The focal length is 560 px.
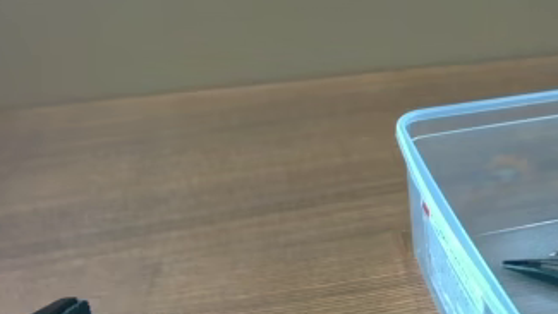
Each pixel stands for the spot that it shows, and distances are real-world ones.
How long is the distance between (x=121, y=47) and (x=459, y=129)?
39.7cm

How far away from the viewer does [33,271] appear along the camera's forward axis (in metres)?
0.397

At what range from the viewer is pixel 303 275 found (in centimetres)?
35.8

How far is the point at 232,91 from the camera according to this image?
2.004ft

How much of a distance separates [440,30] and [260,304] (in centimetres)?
39.4

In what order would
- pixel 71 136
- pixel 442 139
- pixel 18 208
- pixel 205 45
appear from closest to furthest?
pixel 442 139, pixel 18 208, pixel 71 136, pixel 205 45

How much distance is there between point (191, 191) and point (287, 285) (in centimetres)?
13.7

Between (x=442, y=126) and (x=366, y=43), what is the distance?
30.2 cm

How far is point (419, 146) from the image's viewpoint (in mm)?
328

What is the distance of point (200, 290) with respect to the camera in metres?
0.360

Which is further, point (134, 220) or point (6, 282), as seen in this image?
point (134, 220)

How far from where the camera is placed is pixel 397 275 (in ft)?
1.135

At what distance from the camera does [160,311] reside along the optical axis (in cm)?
34.9

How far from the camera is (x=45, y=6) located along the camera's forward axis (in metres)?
0.579

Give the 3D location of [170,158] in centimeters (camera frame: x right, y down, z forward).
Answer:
(-9.1, 0.1, 50.2)

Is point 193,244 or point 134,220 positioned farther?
point 134,220

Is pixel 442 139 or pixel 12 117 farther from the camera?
pixel 12 117

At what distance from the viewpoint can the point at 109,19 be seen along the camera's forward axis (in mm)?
587

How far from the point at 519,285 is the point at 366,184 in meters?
0.147

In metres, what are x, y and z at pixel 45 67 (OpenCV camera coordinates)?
(-0.238, -0.093, 0.612)

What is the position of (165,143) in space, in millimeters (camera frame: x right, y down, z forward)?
(-100, -13, 528)

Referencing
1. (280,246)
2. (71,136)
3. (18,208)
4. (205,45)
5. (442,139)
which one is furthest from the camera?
(205,45)

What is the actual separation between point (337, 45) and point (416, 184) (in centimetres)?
36.0
